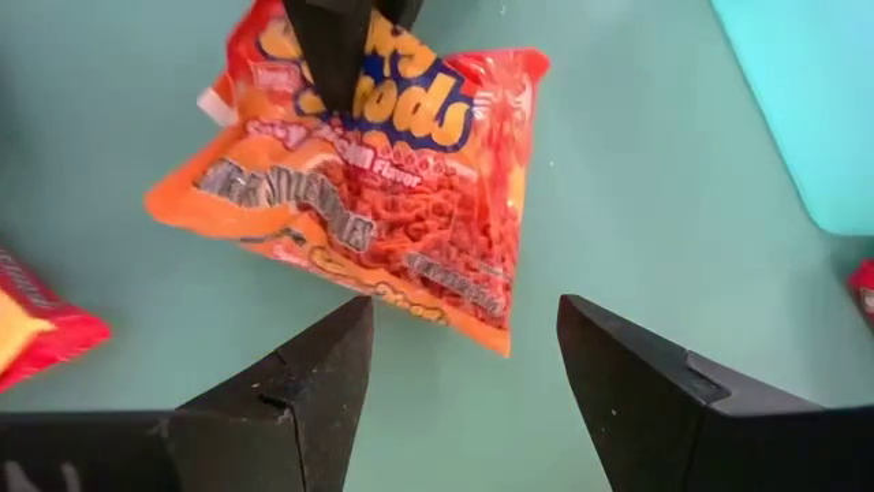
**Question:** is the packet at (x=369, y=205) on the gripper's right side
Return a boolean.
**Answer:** False

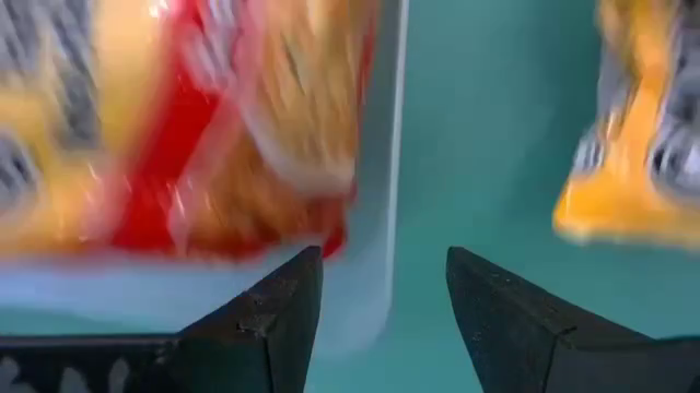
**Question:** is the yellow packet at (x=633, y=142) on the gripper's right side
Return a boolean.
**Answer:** True

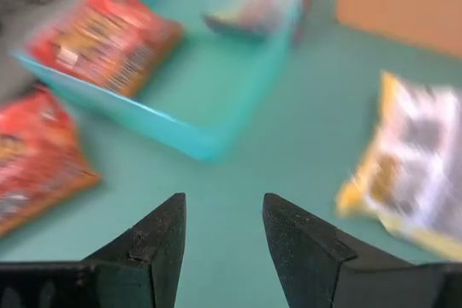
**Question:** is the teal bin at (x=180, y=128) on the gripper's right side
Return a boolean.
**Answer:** False

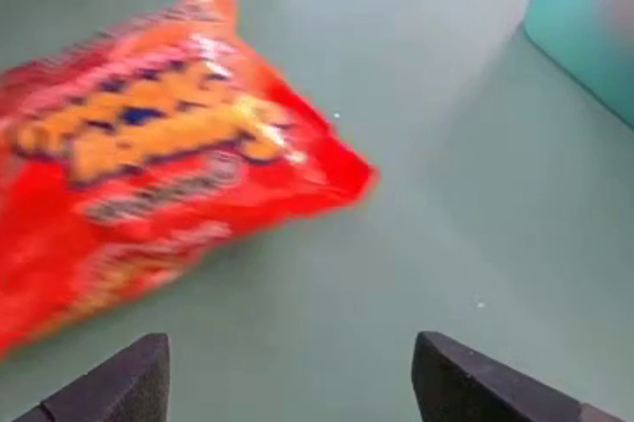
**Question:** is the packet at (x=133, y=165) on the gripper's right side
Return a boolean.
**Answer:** False

